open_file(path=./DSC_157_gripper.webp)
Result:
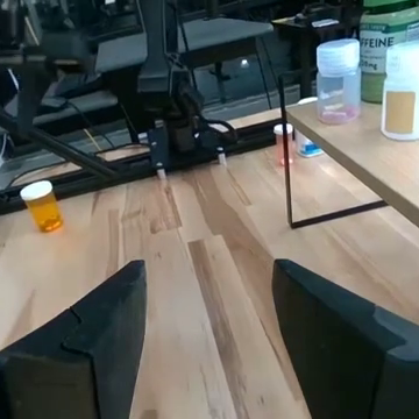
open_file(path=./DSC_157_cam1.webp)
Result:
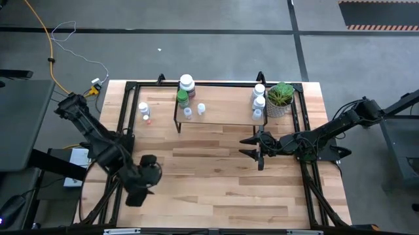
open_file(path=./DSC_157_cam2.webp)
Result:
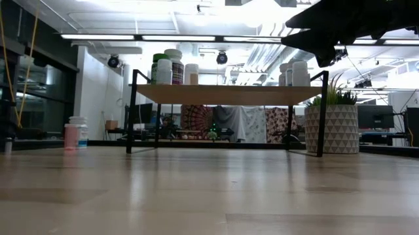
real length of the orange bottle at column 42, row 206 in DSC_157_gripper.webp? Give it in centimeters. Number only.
7.7

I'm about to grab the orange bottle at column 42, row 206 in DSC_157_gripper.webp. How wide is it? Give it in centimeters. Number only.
4.4

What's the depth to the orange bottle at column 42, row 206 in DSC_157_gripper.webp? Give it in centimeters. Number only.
56.0

